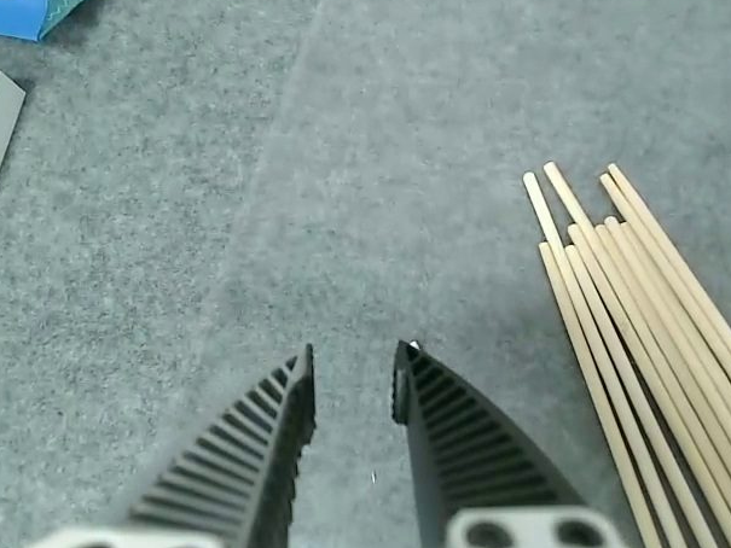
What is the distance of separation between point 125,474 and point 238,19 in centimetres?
25.7

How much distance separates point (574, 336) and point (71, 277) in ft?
0.831

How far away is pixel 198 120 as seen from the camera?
0.307m

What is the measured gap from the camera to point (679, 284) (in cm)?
24.5

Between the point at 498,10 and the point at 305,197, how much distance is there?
0.489 ft

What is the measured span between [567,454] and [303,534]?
11.8 centimetres

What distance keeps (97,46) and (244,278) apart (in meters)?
0.184

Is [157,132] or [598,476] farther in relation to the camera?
[157,132]

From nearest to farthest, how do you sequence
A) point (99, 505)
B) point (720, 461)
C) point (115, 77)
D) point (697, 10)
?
point (720, 461) < point (99, 505) < point (697, 10) < point (115, 77)

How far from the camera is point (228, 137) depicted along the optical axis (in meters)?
0.301

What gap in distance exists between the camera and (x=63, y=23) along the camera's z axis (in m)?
0.342

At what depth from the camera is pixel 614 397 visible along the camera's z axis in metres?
0.235

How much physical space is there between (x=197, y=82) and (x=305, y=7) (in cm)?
7.7

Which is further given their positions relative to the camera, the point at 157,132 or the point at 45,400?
the point at 157,132

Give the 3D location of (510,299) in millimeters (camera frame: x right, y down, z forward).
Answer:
(67, 12, 255)

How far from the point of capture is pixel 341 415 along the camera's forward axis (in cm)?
24.9

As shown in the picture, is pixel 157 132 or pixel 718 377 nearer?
pixel 718 377

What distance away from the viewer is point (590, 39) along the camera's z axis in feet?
0.949

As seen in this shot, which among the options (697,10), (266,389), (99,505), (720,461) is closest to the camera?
(266,389)

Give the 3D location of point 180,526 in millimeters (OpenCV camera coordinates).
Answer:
(-26, 36, 77)

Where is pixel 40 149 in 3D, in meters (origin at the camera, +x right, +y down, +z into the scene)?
(-0.189, -0.073, 0.316)

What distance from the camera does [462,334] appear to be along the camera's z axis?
9.96 inches

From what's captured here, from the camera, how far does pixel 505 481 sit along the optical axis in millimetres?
86
